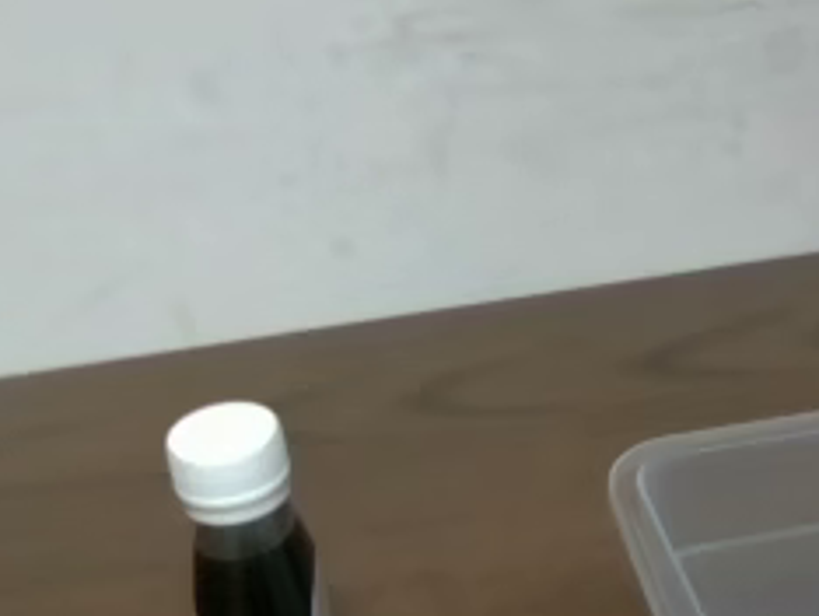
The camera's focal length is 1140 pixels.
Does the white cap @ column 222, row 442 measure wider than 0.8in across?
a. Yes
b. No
a
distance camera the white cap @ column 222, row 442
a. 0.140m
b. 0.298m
b
